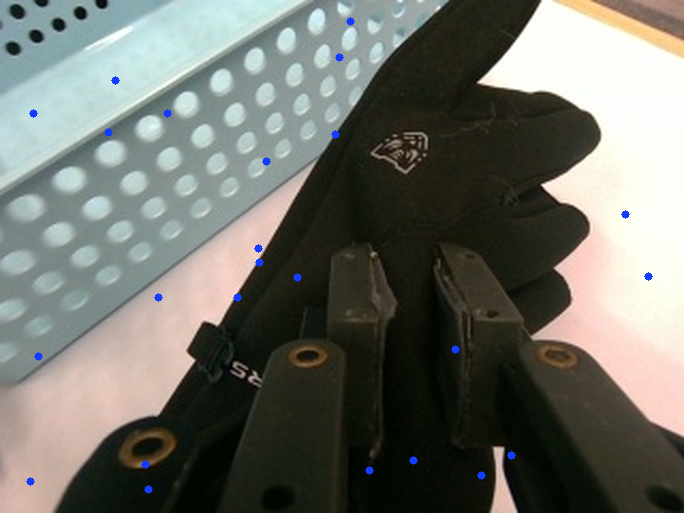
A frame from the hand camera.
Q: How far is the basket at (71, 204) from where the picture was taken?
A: about 154 mm
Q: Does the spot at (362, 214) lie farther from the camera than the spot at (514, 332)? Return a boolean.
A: true
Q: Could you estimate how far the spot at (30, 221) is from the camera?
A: about 148 mm
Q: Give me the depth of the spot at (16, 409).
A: about 185 mm
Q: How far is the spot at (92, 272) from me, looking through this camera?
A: about 179 mm
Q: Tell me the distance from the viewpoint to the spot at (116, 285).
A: about 191 mm
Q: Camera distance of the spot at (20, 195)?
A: about 141 mm
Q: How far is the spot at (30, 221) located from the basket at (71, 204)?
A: about 12 mm
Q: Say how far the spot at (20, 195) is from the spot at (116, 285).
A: about 58 mm
